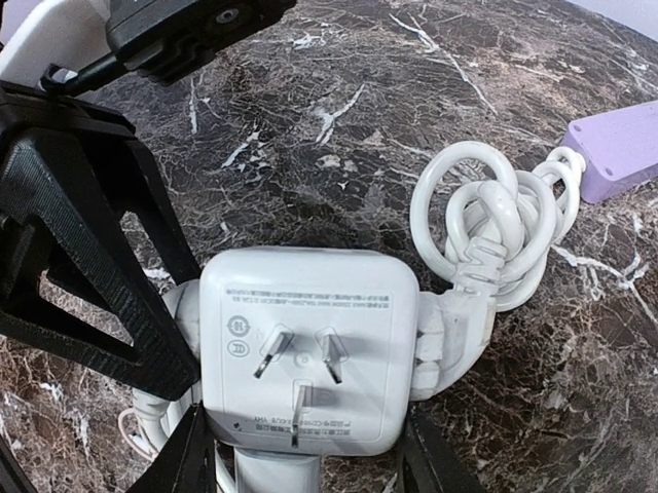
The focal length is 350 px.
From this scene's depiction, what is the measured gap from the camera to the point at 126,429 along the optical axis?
0.177m

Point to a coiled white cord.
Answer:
[494,221]

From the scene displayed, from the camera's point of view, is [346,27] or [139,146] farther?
[346,27]

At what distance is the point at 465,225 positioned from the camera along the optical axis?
0.392 ft

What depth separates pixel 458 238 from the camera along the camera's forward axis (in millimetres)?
117

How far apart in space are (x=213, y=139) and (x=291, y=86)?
0.079m

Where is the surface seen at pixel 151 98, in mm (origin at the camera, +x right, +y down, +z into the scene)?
(-173, -153, 312)

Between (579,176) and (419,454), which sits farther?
(579,176)

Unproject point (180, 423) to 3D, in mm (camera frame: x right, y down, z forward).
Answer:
(-35, 44, 76)

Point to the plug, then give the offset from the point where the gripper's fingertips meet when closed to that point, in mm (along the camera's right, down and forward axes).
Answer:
(177, 308), offset (-43, -34, 5)

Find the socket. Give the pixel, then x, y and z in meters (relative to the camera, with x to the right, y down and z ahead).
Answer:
[304, 349], at (-0.004, 0.025, 0.083)

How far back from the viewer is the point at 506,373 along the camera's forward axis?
0.521 ft

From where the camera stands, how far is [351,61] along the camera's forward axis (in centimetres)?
27.7

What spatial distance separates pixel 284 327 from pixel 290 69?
10.63 inches

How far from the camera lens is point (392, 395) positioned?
8.3cm

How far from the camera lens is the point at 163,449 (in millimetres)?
64

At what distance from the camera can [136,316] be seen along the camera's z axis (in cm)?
8.2

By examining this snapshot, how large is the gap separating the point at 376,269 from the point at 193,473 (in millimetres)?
66

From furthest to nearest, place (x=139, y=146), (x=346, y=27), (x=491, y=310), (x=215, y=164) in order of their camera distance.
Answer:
(x=346, y=27), (x=215, y=164), (x=139, y=146), (x=491, y=310)

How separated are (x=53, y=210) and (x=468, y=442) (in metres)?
0.192
